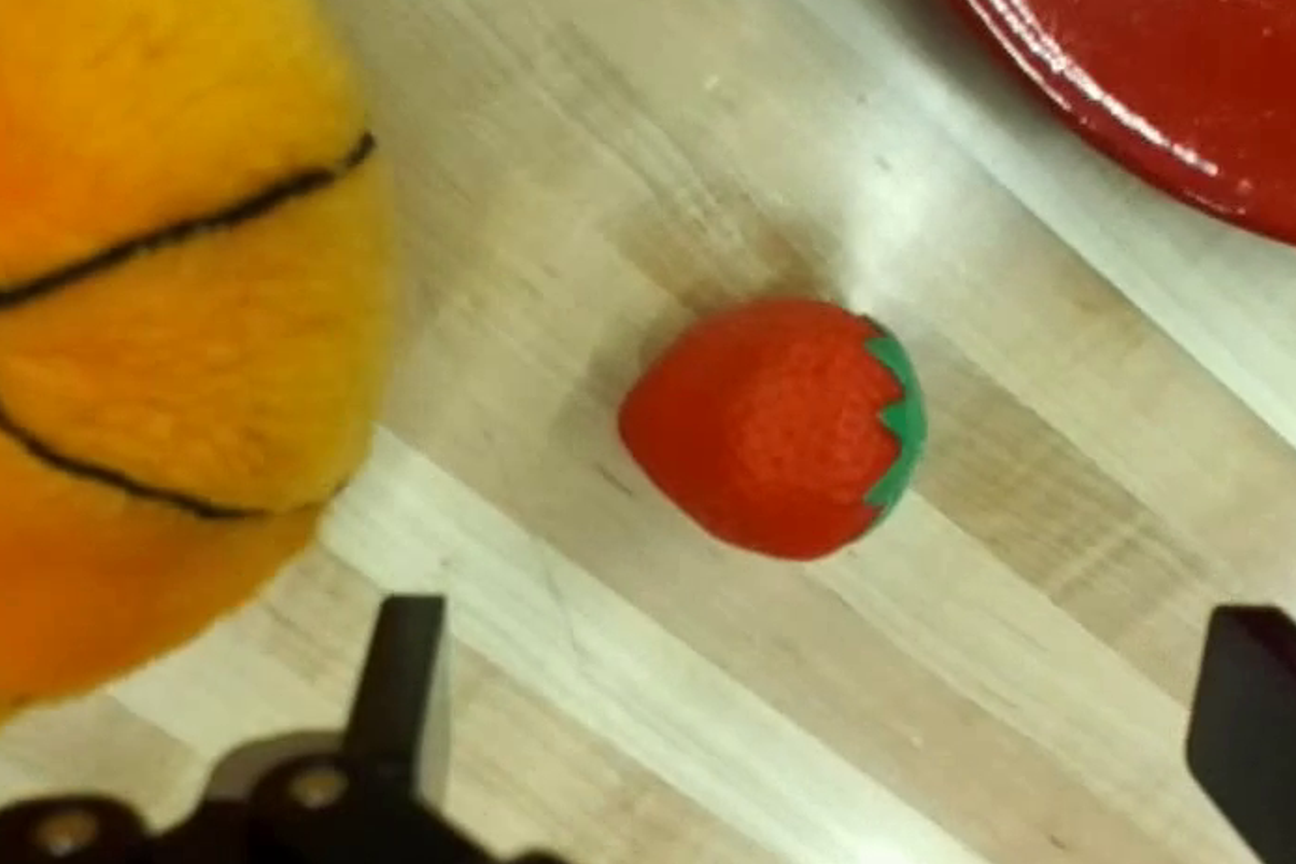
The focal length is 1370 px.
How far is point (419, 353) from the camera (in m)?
0.257
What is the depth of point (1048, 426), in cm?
26.7
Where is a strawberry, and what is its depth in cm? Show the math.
Pixel: (775, 420)
Edge pixels: (692, 517), (882, 327)
Size in pixels = √((882 - 692)² + (517 - 327)²) = 269 px
True size ≈ 4.5 cm
Depth = focal length × true size / size in pixels = 1370 × 4.5 / 269 = 22.9 cm
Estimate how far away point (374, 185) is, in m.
0.188
